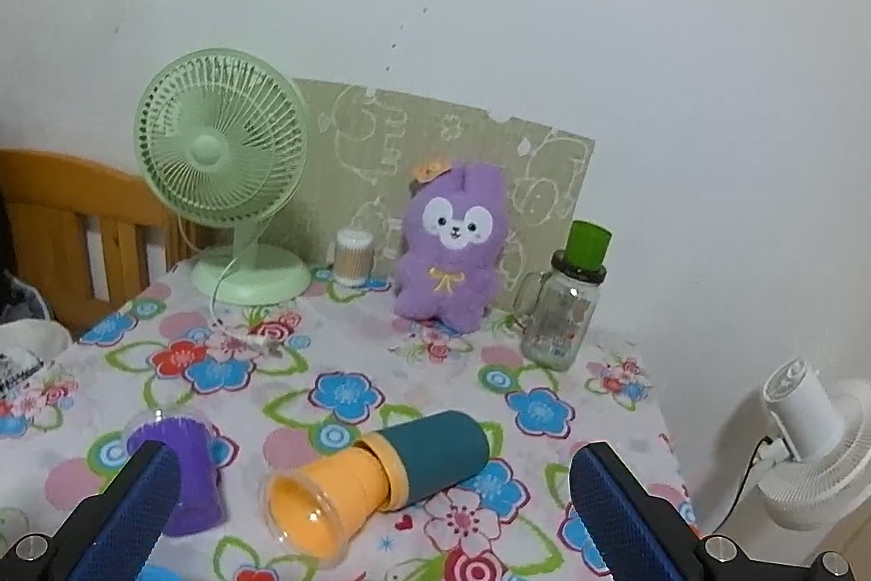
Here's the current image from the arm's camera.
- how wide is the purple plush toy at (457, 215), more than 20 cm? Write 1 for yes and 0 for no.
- 0
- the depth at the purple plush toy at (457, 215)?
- 59.9 cm, roughly.
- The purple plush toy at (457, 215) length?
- Estimated 21.1 cm.
